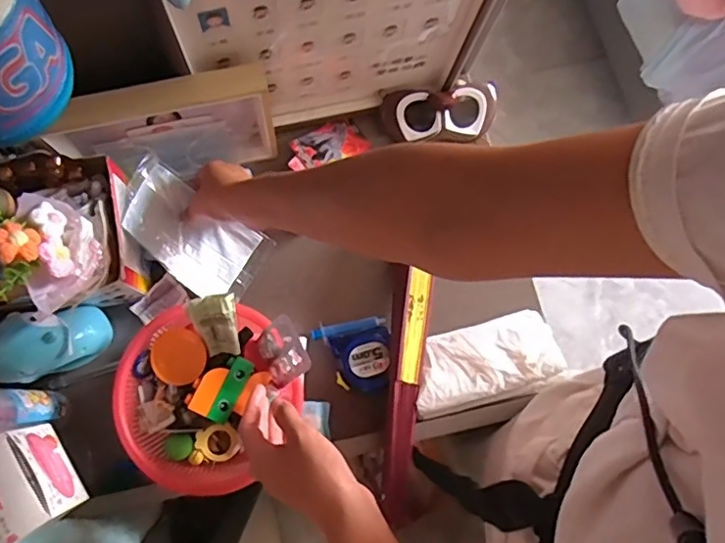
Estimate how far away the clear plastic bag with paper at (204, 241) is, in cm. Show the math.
Endpoints: (128, 185), (245, 271)
Physical size ≈ 15.3 cm
Size in pixels = √((245 - 128)² + (271 - 185)²) = 145 px
Focal length ≈ 560 px
Depth = focal length × physical size / size in pixels = 560 × 15.3 / 145 = 59.1 cm
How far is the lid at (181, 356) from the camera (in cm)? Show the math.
Endpoints: (177, 325), (177, 387)
Physical size ≈ 6.2 cm
Size in pixels = 387 - 325 = 62 px
Depth = focal length × physical size / size in pixels = 560 × 6.2 / 62 = 56.0 cm
